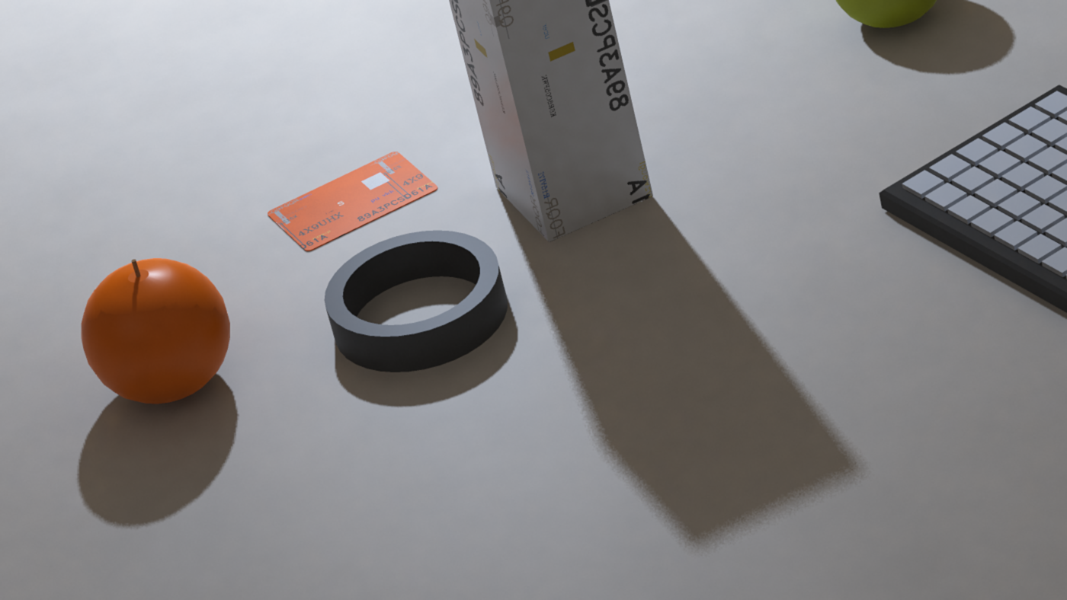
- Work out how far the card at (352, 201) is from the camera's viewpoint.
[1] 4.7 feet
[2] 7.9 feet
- 2
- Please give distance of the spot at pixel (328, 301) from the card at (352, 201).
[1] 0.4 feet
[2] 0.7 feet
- 1
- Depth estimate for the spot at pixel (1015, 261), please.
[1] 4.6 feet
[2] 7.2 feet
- 2
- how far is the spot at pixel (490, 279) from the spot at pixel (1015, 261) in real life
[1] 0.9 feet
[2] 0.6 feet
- 1
